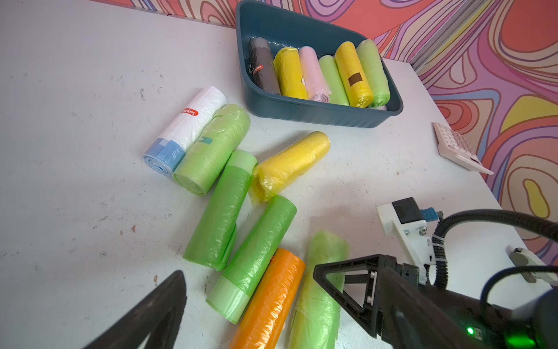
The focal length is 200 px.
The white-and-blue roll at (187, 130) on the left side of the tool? yes
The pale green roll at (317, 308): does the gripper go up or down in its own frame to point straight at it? down
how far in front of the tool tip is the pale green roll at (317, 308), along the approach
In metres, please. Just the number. 0.073
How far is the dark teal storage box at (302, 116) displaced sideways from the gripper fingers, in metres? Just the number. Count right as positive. 0.041
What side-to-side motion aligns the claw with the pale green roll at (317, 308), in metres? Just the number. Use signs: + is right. 0.043
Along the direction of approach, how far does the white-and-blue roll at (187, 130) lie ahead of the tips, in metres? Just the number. 0.202
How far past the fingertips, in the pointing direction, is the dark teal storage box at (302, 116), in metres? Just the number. 0.304
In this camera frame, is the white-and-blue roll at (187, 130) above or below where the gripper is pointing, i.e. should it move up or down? up
